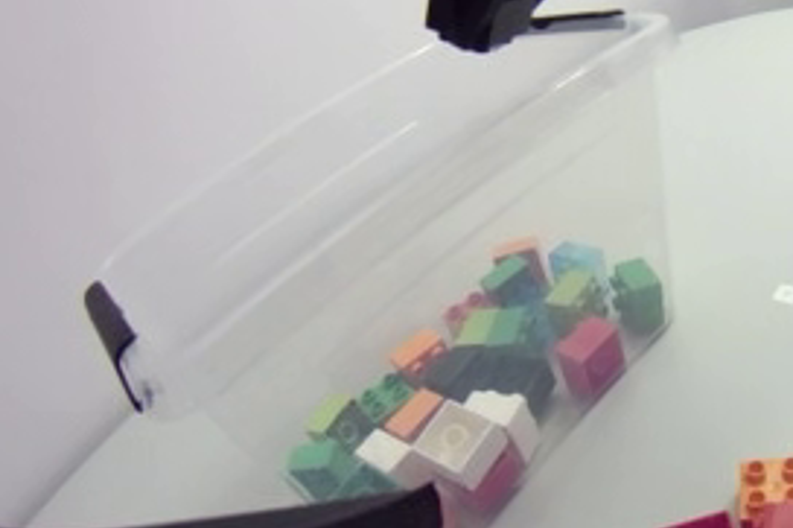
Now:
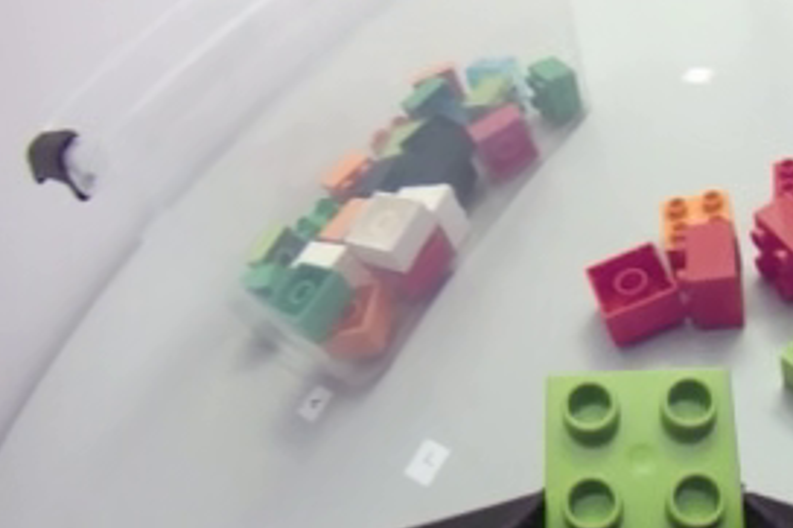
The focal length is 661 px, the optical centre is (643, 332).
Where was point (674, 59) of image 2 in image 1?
[765, 270]
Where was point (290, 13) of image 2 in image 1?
[375, 251]
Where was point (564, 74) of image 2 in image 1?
[649, 284]
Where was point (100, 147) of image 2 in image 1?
[163, 378]
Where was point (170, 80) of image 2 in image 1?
[241, 319]
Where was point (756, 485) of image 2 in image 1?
out of view
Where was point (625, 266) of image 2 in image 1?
out of view
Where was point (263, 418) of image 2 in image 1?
out of view
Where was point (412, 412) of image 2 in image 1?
out of view
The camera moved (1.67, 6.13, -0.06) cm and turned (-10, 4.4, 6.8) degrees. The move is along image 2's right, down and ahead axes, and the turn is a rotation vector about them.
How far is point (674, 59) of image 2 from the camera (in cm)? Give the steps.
In image 1: (765, 270)
Lens distortion: too large to triangulate
Depth ≈ 41.7 cm
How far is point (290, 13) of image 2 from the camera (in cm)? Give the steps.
In image 1: (375, 251)
Lens distortion: too large to triangulate
Depth ≈ 18.3 cm
